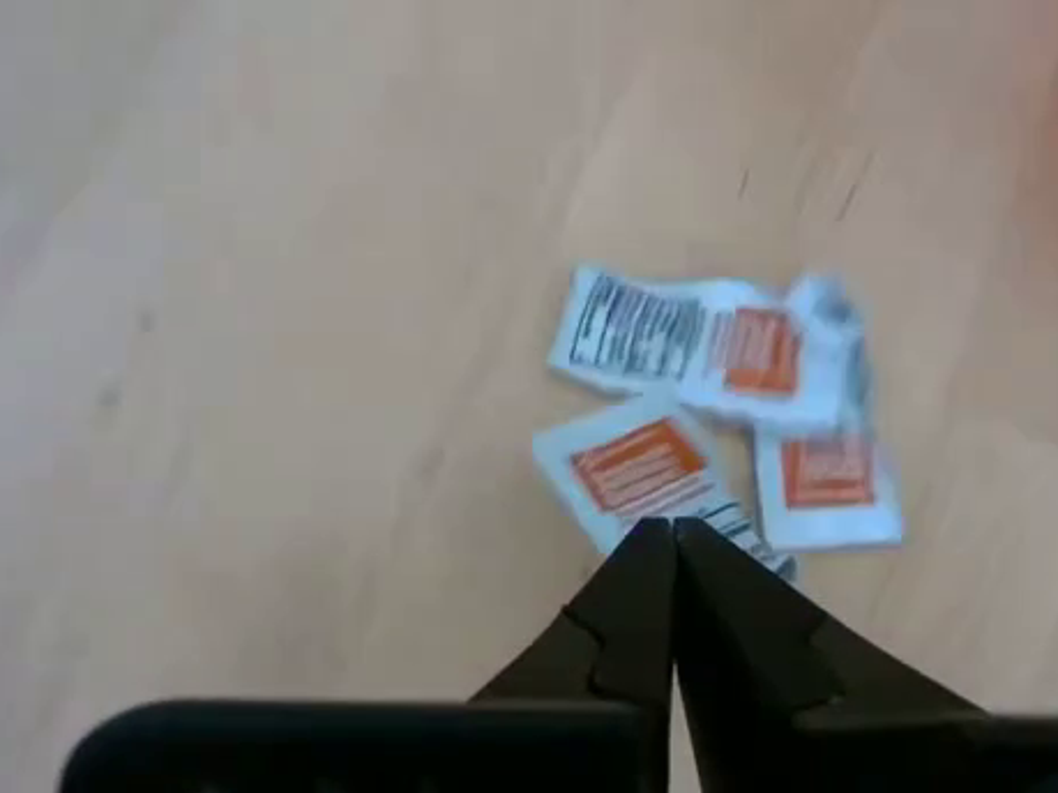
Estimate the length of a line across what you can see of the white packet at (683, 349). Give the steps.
True size ≈ 6.5 cm
Endpoints: (555, 343), (845, 358)
Apparent size = √((845 - 555)² + (358 - 343)²) = 290 px
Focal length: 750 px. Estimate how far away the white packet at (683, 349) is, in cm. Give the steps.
Depth = focal length · true size / apparent size = 750 · 6.5 / 290 = 16.8 cm
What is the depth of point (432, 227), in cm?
16.0
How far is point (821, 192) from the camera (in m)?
0.173
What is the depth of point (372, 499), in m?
0.150
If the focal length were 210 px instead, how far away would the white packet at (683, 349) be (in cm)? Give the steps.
Depth = focal length · true size / apparent size = 210 · 6.5 / 290 = 4.7 cm
